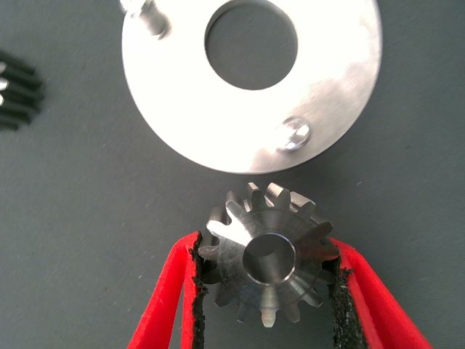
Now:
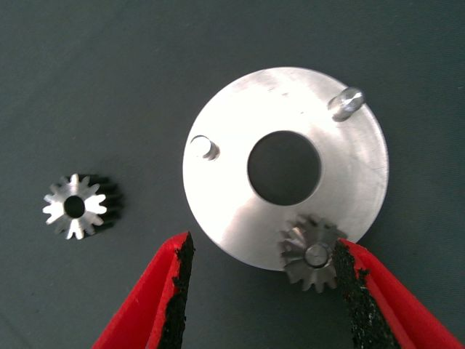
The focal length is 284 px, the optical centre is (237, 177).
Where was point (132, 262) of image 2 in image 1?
[56, 169]
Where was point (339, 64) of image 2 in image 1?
out of view
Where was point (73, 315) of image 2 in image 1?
out of view
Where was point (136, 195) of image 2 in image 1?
[60, 83]
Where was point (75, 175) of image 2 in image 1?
out of view
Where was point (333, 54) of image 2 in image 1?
out of view
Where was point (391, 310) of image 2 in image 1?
on the gripper
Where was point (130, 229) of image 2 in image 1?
[53, 126]
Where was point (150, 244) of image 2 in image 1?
[78, 146]
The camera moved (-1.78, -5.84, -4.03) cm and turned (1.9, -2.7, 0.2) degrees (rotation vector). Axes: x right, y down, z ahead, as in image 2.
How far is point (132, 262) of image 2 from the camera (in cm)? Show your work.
Match in image 1: (56, 169)
Lens distortion: small
With the camera's turn undone = (56, 169) rotated by (-1.9, 2.7, -0.2) degrees = (74, 179)
Disparity in y = 179 - 262 = -83 px
Pixels from centre = 179 - 177 = 2 px
Depth = (focal length · move down - pixels from centre · move ahead) / disparity = (284 · (-5.84) - 2 · (-4.03)) / (-83) = (-1658.56 - (-8.06)) / (-83) = -1650.5 / (-83) = 19.9 cm
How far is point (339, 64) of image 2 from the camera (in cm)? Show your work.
Match in image 1: out of view, so can't triangulate
Depth by eye ≈ 19.2 cm
